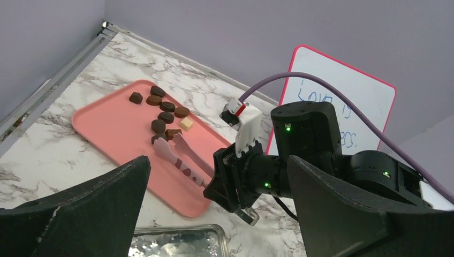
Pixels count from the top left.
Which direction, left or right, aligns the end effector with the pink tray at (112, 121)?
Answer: Left
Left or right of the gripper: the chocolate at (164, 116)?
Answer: Left
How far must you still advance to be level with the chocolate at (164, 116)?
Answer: 11.1 in
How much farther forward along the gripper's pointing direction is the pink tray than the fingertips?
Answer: 9.3 in
